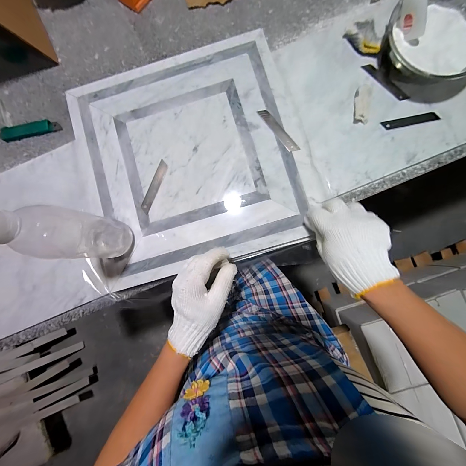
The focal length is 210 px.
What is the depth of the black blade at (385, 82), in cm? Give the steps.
Opposite edges: (365, 65), (406, 100)
Physical size ≈ 9.9 cm
Apparent size = √((406 − 365)² + (100 − 65)²) = 54 px
Distance = focal length × physical size ÷ apparent size = 210 × 9.9 ÷ 54 = 38.5 cm
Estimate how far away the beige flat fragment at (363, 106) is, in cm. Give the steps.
Opposite edges: (364, 84), (359, 123)
Physical size ≈ 7.1 cm
Apparent size = √((364 − 359)² + (123 − 84)²) = 39 px
Distance = focal length × physical size ÷ apparent size = 210 × 7.1 ÷ 39 = 38.2 cm
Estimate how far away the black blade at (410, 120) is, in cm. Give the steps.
Opposite edges: (382, 126), (438, 115)
Physical size ≈ 10.3 cm
Apparent size = √((438 − 382)² + (126 − 115)²) = 57 px
Distance = focal length × physical size ÷ apparent size = 210 × 10.3 ÷ 57 = 37.9 cm
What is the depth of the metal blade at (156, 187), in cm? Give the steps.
Opposite edges: (165, 162), (143, 211)
Physical size ≈ 9.8 cm
Apparent size = √((165 − 143)² + (211 − 162)²) = 54 px
Distance = focal length × physical size ÷ apparent size = 210 × 9.8 ÷ 54 = 38.1 cm
